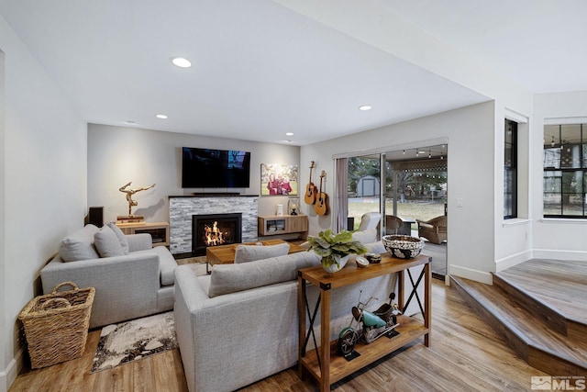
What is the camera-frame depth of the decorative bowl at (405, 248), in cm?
214.5
